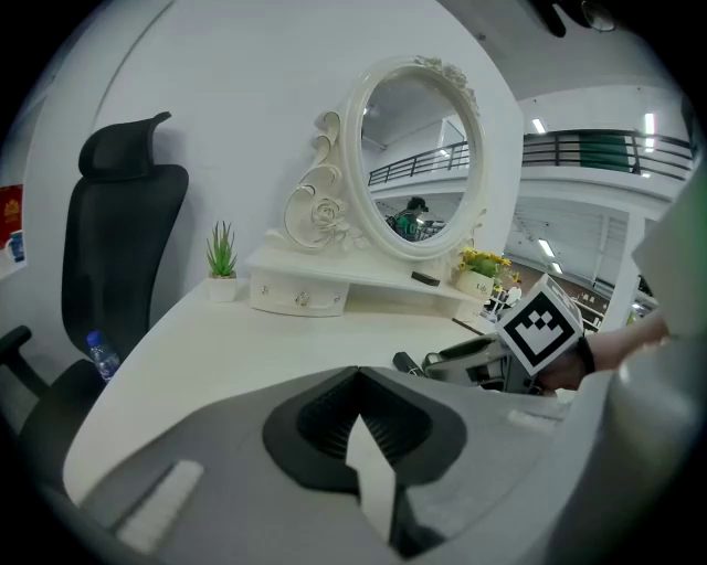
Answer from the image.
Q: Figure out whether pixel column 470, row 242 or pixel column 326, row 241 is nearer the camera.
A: pixel column 326, row 241
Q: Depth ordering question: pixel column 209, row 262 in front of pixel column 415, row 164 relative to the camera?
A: yes
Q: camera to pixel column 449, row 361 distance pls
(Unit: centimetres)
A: about 19.0 centimeters
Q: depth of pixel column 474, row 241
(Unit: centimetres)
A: about 54.0 centimeters
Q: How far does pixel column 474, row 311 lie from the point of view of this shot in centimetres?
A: about 49.4 centimeters
